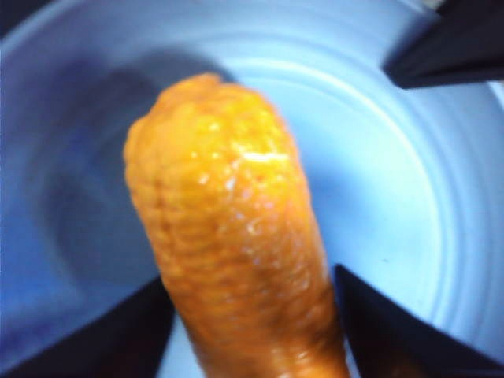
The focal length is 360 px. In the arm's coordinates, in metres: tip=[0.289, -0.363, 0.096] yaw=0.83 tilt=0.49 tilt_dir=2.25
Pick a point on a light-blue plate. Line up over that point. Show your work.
Light-blue plate: at (405, 164)
Where the gripper would land: (260, 275)
Error right in the picture ≈ 0.058 m
Error up in the picture ≈ 0.041 m
Picture right, in the arm's axes = (cos(yaw), sin(yaw)) = (cos(0.83), sin(0.83)) = (0.675, 0.738)
Picture up, in the arm's axes = (-sin(yaw), cos(yaw)) = (-0.738, 0.675)
Move = error right × picture right + error up × picture up = 0.058 × (0.675, 0.738) + 0.041 × (-0.738, 0.675) = (0.009, 0.070) m
New position = tip + move = (0.289, -0.363) + (0.009, 0.070) = (0.298, -0.293) m
Distance to move = √(0.009² + 0.070²) = 0.071 m
Lined up before moving (within 0.02 m)? 0.071 ≥ 0.02, so no
